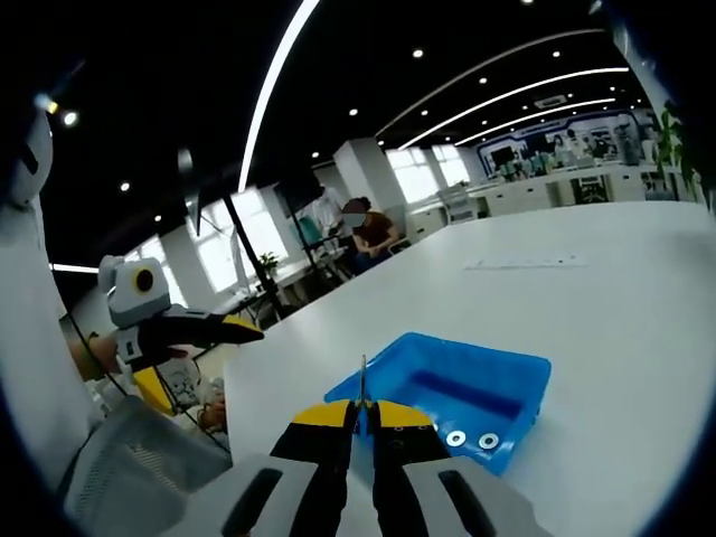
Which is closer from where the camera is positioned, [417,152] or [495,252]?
[495,252]

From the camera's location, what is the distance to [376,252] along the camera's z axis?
2.171m

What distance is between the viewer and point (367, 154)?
3.841 metres

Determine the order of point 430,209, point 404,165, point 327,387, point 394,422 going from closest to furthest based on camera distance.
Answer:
point 394,422
point 327,387
point 430,209
point 404,165

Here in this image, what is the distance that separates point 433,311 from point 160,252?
4.763 metres

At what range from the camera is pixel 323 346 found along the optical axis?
44.6 cm

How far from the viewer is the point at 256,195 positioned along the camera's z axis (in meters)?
4.050

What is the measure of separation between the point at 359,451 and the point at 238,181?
459.4 centimetres

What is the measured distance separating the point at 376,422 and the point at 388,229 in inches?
88.23

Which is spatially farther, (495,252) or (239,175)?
(239,175)

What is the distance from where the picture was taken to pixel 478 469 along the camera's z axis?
4.6 cm

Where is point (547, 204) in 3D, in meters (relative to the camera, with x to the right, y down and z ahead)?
(1.874, -0.827, 1.725)

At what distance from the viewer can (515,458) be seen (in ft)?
0.376

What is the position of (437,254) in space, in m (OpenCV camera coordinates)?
(0.243, -0.101, 0.719)

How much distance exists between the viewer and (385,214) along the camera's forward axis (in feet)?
7.452

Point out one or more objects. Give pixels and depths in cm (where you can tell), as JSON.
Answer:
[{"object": "container", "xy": [492, 375], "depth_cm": 17.7}, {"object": "tweezers", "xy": [363, 384]}]

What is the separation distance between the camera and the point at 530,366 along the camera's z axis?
140mm

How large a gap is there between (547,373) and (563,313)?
0.168 metres
